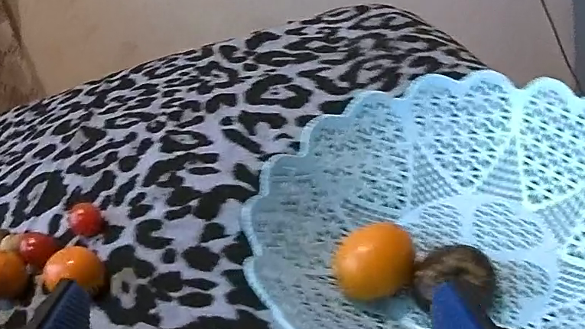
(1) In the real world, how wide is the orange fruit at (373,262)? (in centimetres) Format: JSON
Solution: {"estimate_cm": 4.0}
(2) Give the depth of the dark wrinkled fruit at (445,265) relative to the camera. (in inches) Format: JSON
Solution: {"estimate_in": 7.9}
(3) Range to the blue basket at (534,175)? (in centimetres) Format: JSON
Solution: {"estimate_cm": 24.8}
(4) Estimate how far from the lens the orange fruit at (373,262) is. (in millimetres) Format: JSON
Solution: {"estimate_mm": 213}
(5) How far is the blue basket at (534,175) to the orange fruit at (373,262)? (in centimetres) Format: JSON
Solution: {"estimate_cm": 12.4}
